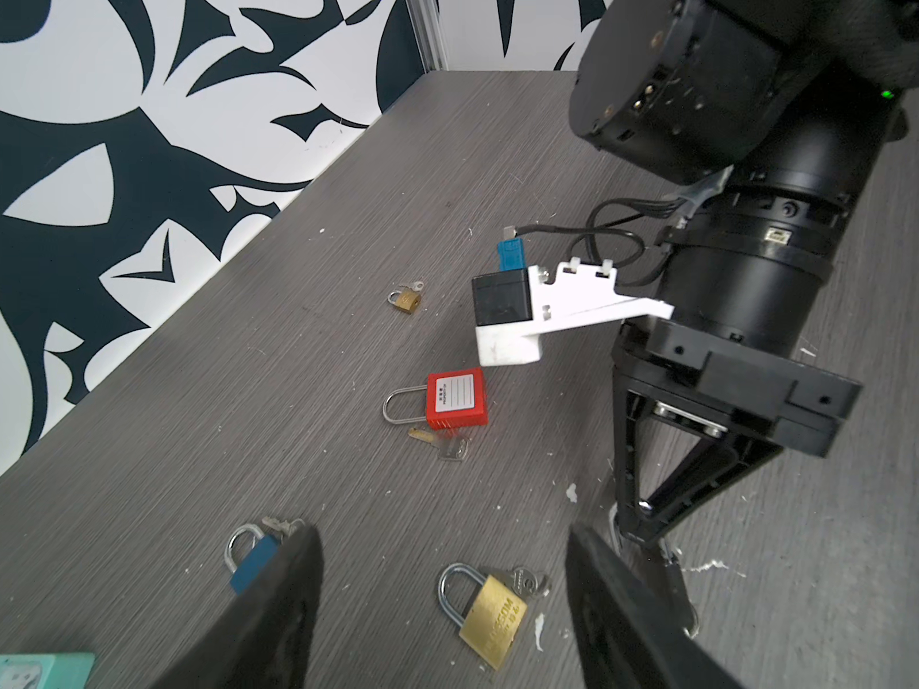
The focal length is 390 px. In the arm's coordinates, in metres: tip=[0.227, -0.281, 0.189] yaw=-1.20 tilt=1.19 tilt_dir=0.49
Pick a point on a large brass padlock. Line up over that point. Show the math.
Large brass padlock: at (492, 620)
Spot straight below the gripper: (525, 625)
Offset right in the image ≈ -0.017 m
Offset up in the image ≈ 0.001 m
Image right, in the arm's axes = (cos(yaw), sin(yaw)) = (cos(-1.20), sin(-1.20)) = (0.362, -0.932)
Image up, in the arm's axes = (-sin(yaw), cos(yaw)) = (0.932, 0.362)
Move = offset right × image right + offset up × image up = -0.017 × (0.362, -0.932) + 0.001 × (0.932, 0.362) = (-0.005, 0.016) m
Target = tip + move = (0.227, -0.281) + (-0.005, 0.016) = (0.222, -0.265) m
Length of the move = √((-0.005)² + 0.016²) = 0.017 m
Lined up before the move (within 0.02 m)? 0.017 < 0.02, so yes
